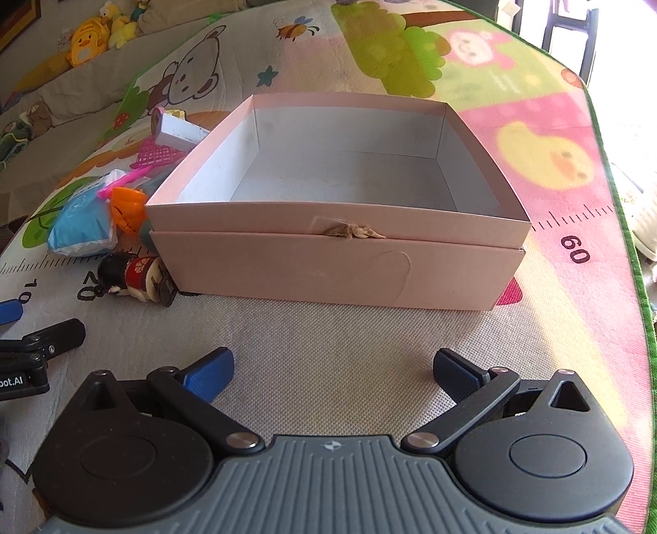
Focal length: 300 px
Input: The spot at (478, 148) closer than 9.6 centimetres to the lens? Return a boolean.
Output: false
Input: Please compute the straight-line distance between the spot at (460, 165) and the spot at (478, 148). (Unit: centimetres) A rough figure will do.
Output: 4 centimetres
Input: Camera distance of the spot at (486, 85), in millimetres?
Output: 326 millimetres
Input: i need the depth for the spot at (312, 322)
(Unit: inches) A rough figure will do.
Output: 7 inches
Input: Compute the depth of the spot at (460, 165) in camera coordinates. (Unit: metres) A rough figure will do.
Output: 0.22 metres
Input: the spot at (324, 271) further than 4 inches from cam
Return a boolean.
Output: true
